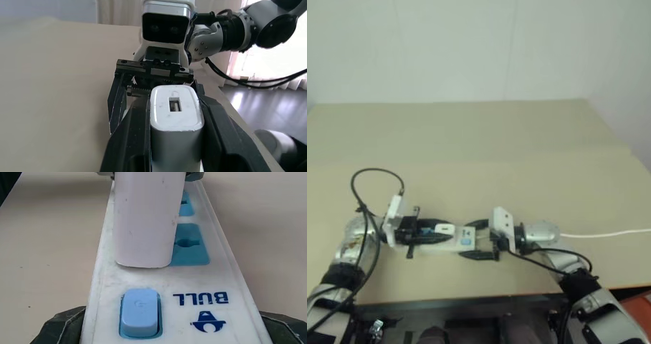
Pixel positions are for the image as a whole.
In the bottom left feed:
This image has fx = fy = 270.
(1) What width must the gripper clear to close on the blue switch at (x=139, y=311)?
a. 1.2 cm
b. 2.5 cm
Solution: a. 1.2 cm
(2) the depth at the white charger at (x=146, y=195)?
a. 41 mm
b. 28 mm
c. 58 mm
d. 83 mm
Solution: d. 83 mm
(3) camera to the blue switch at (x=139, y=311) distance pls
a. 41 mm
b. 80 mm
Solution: b. 80 mm
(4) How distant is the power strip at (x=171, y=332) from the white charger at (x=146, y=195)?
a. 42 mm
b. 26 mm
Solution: a. 42 mm
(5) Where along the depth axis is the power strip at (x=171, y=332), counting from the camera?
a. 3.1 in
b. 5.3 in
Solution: a. 3.1 in
